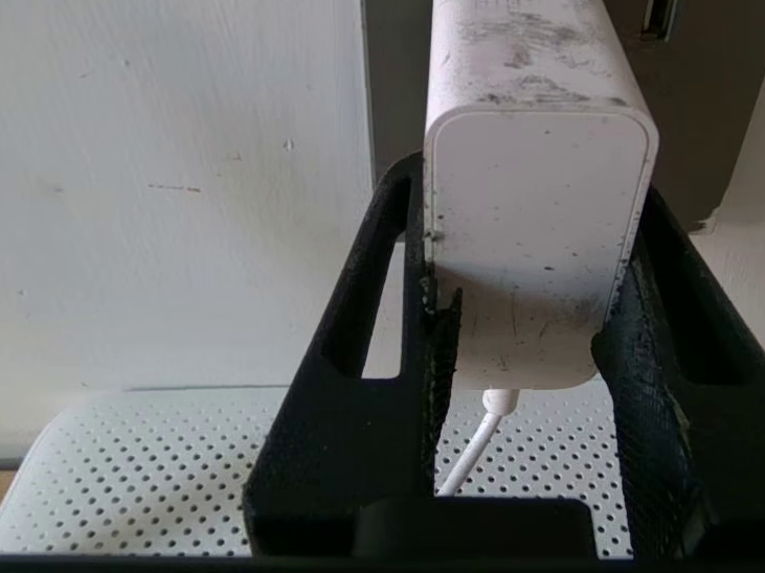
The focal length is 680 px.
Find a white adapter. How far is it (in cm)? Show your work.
Location: (540, 147)
Endpoints: (424, 175), (649, 179)
Span in the image = √((649 − 424)² + (179 − 175)²) = 225 px
True span ≈ 2.9 cm
Depth = focal length × true span / span in the image = 680 × 2.9 / 225 = 8.8 cm
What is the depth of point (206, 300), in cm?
19.4
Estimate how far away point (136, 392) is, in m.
0.215
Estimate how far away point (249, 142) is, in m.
0.163
